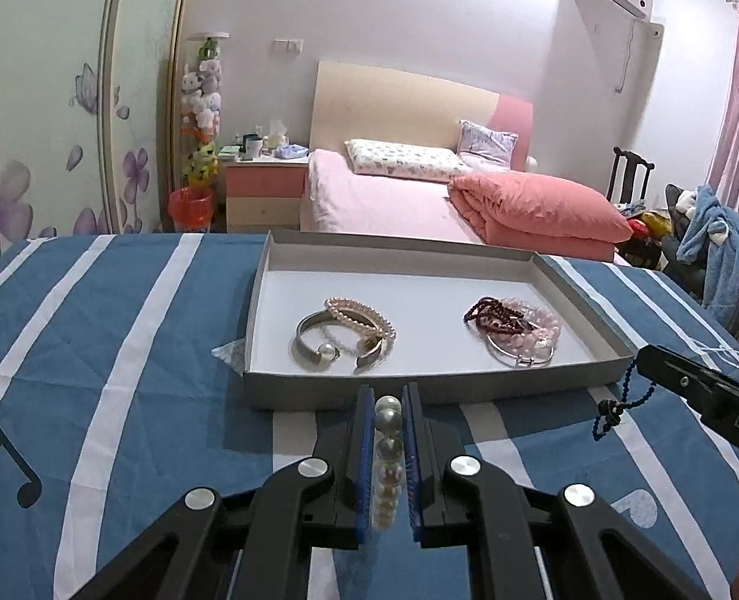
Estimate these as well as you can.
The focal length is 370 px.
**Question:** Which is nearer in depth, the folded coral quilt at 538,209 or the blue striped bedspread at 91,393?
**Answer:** The blue striped bedspread.

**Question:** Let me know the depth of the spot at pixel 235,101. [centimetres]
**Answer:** About 187.2 cm.

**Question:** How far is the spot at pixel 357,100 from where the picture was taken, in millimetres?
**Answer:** About 1962 mm.

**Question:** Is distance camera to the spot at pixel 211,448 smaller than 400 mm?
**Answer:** Yes.

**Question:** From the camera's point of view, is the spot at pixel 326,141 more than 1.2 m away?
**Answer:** Yes.

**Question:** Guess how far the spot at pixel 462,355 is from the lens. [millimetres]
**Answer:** About 300 mm.

